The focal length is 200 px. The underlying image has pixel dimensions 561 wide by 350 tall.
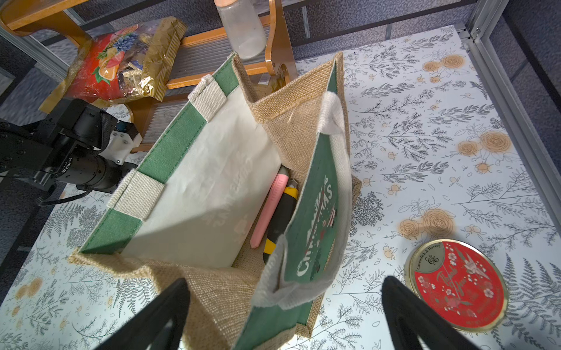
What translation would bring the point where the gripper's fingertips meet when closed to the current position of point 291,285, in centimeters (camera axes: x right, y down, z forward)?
(0.5, 1.5, 3.2)

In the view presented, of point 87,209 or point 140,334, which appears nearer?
point 140,334

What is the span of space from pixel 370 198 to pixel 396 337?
0.951 feet

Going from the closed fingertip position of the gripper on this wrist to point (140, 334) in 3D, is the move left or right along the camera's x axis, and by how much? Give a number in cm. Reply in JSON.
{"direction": "left", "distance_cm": 4.9}

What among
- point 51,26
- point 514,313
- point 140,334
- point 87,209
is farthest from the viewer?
point 87,209

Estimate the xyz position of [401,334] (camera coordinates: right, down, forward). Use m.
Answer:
(0.050, 0.062, 0.083)

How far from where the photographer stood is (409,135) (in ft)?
1.269

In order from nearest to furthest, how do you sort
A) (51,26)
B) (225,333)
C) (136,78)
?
(225,333), (136,78), (51,26)

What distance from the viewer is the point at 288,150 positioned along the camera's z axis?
272mm

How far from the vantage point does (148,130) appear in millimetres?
596

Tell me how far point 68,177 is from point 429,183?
60.1 centimetres

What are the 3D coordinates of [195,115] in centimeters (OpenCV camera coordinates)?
(-10.2, -6.6, 22.8)

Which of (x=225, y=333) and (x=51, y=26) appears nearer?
(x=225, y=333)

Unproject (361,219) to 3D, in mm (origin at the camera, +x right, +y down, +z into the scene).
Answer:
(137, 70, 342)

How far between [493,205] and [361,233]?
204 mm

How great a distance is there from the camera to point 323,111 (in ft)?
0.496

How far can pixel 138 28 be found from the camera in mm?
409

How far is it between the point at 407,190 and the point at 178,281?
36.8cm

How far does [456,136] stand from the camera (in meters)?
0.363

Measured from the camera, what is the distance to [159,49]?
1.266 feet

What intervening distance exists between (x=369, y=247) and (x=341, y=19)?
0.520 meters

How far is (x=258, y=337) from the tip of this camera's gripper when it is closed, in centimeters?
7.5

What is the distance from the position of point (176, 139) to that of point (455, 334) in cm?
24.7

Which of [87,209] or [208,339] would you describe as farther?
[87,209]

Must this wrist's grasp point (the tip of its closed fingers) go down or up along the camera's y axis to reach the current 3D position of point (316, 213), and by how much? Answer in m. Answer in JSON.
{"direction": "up", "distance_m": 0.019}

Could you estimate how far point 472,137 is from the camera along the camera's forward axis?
35.5 cm

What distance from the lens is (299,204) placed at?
0.424 ft
